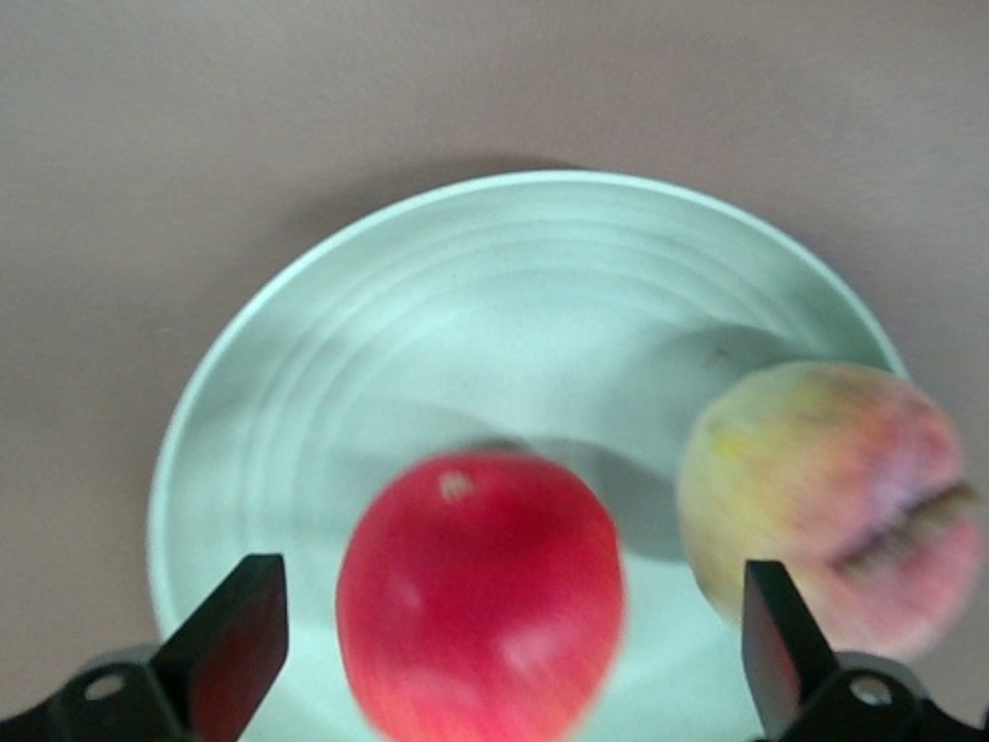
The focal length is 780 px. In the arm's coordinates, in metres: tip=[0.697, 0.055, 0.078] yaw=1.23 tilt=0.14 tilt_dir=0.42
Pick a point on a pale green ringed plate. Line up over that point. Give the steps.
Pale green ringed plate: at (428, 291)
Spot straight below the gripper: (520, 559)
Error right in the image ≈ -0.022 m
Error up in the image ≈ 0.047 m
Image right, in the arm's axes = (cos(yaw), sin(yaw)) = (cos(1.23), sin(1.23)) = (0.334, 0.942)
Image up, in the arm's axes = (-sin(yaw), cos(yaw)) = (-0.942, 0.334)
Move = error right × image right + error up × image up = -0.022 × (0.334, 0.942) + 0.047 × (-0.942, 0.334) = (-0.052, -0.005) m
New position = tip + move = (0.697, 0.055) + (-0.052, -0.005) = (0.645, 0.050) m
Distance to move = √((-0.052)² + (-0.005)²) = 0.052 m
Lined up to begin with (within 0.02 m)? 0.052 ≥ 0.02, so no
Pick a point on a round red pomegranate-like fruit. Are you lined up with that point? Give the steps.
Round red pomegranate-like fruit: at (482, 604)
Spot straight below the gripper: (520, 559)
Error right in the image ≈ -0.009 m
Error up in the image ≈ -0.007 m
Image right, in the arm's axes = (cos(yaw), sin(yaw)) = (cos(1.23), sin(1.23)) = (0.334, 0.942)
Image up, in the arm's axes = (-sin(yaw), cos(yaw)) = (-0.942, 0.334)
Move = error right × image right + error up × image up = -0.009 × (0.334, 0.942) + (-0.007) × (-0.942, 0.334) = (0.004, -0.011) m
New position = tip + move = (0.697, 0.055) + (0.004, -0.011) = (0.701, 0.044) m
Distance to move = √(0.004² + (-0.011)²) = 0.012 m
Lined up (within 0.02 m)? 0.012 < 0.02, so yes
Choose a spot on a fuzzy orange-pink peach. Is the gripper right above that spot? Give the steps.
Fuzzy orange-pink peach: at (833, 502)
Spot straight below the gripper: (520, 559)
Error right in the image ≈ 0.075 m
Error up in the image ≈ 0.005 m
Image right, in the arm's axes = (cos(yaw), sin(yaw)) = (cos(1.23), sin(1.23)) = (0.334, 0.942)
Image up, in the arm's axes = (-sin(yaw), cos(yaw)) = (-0.942, 0.334)
Move = error right × image right + error up × image up = 0.075 × (0.334, 0.942) + 0.005 × (-0.942, 0.334) = (0.020, 0.072) m
New position = tip + move = (0.697, 0.055) + (0.020, 0.072) = (0.717, 0.127) m
Distance to move = √(0.020² + 0.072²) = 0.075 m
Lined up (within 0.02 m)? 0.075 ≥ 0.02, so no
